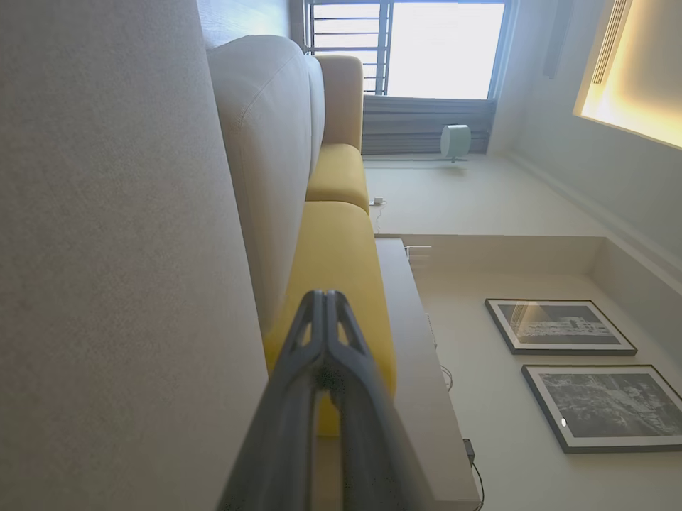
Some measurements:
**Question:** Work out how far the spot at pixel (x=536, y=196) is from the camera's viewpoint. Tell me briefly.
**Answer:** The estimated depth of the spot at pixel (x=536, y=196) from the camera is 284.9 centimetres.

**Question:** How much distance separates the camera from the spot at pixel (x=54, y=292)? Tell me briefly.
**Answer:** Looking through the camera, the spot at pixel (x=54, y=292) is about 14.8 centimetres away.

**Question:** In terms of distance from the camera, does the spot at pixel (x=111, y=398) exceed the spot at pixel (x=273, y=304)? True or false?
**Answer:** false

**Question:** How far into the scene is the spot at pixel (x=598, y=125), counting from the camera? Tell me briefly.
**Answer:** The camera is separated from the spot at pixel (x=598, y=125) by 268.0 centimetres.

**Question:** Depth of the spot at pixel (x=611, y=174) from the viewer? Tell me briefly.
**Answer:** Along the camera's viewing axis, the spot at pixel (x=611, y=174) is 253.1 centimetres out.

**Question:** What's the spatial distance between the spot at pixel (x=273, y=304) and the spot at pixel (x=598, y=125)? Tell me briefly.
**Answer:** distance from the spot at pixel (x=273, y=304) to the spot at pixel (x=598, y=125) is roughly 298.4 centimetres

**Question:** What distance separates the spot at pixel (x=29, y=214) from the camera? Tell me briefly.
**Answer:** The spot at pixel (x=29, y=214) sits 13.6 centimetres from the camera.

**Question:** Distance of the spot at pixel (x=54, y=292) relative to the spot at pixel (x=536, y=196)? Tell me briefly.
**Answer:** Going straight from the spot at pixel (x=536, y=196) to the spot at pixel (x=54, y=292) covers 321.9 centimetres.

